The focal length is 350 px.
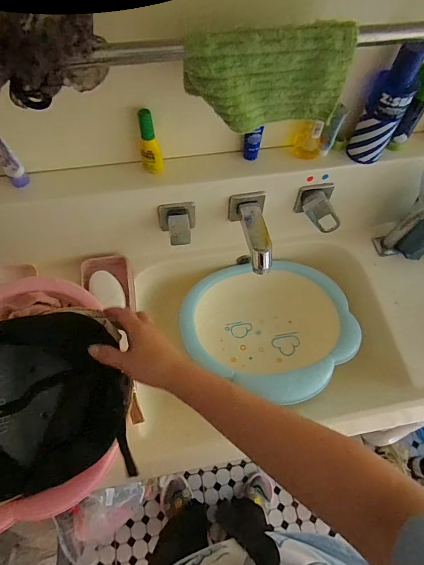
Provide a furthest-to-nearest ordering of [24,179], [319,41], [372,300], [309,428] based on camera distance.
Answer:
[372,300] > [24,179] > [319,41] > [309,428]

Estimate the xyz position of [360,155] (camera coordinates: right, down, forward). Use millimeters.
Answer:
(240, -205, 566)

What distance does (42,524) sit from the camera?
1.039 m

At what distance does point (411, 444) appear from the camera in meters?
1.321

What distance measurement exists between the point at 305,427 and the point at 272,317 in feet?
1.522

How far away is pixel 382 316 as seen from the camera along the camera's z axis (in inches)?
25.48

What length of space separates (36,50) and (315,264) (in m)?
0.570

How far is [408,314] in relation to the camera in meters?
0.648

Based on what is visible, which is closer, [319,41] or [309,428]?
[309,428]

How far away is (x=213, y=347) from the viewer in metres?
0.716

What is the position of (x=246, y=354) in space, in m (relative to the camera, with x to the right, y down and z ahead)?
(0.070, 0.144, 0.699)

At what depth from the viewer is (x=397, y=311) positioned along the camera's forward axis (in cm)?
65.0

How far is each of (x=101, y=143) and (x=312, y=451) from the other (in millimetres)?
516

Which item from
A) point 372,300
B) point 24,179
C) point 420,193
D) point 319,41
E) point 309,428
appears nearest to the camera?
point 309,428

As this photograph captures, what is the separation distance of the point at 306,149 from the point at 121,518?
48.34 inches

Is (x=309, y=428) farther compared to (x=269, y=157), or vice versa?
(x=269, y=157)

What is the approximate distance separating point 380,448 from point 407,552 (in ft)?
3.808

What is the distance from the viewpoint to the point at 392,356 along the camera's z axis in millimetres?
627

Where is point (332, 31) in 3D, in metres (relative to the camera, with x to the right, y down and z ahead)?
(0.122, -0.253, 0.353)

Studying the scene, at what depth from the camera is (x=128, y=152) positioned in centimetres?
56.8

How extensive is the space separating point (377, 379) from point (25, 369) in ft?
1.918

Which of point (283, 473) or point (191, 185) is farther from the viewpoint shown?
point (191, 185)

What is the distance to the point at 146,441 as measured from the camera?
0.525m
